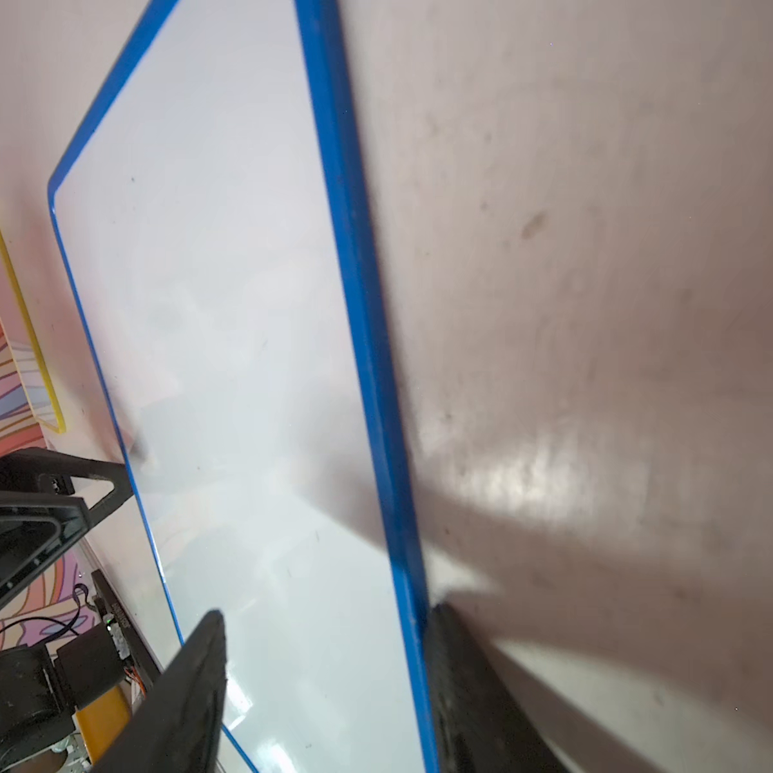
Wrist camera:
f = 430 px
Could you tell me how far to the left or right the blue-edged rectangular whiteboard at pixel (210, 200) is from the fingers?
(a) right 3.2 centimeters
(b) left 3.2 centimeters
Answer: (b) left 3.2 centimeters
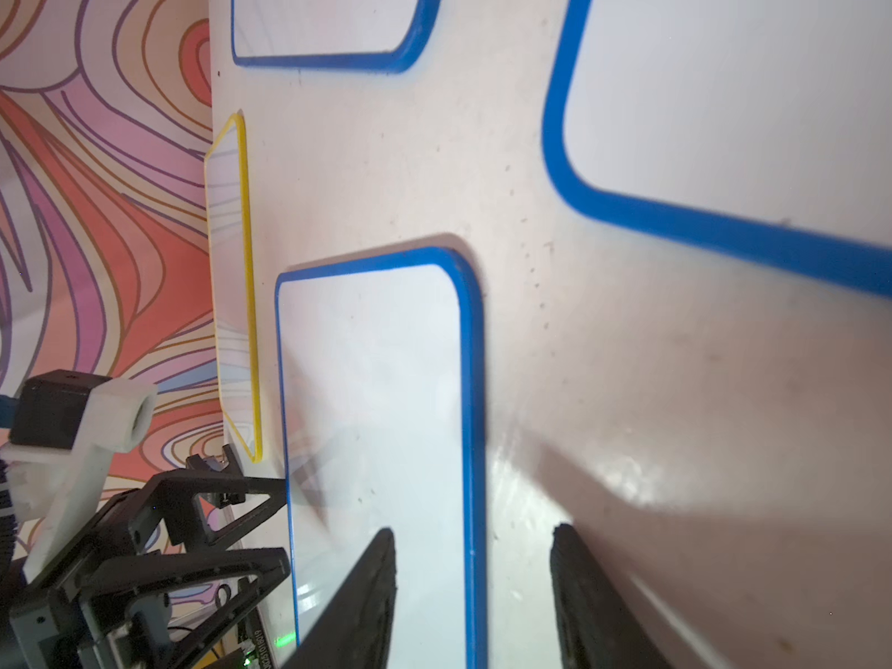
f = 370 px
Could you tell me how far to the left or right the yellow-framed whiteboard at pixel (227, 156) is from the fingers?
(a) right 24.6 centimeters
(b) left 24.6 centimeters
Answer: (b) left 24.6 centimeters
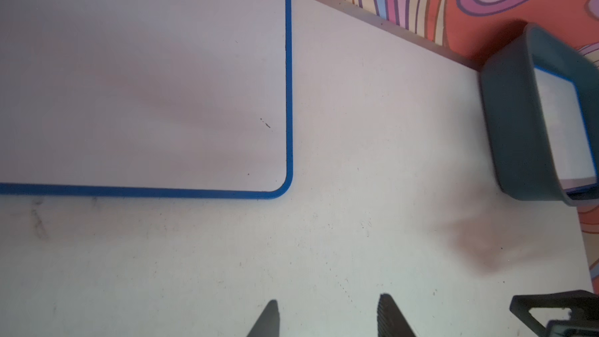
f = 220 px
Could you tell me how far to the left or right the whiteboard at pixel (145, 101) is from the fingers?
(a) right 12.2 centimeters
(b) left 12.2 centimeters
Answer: (b) left 12.2 centimeters
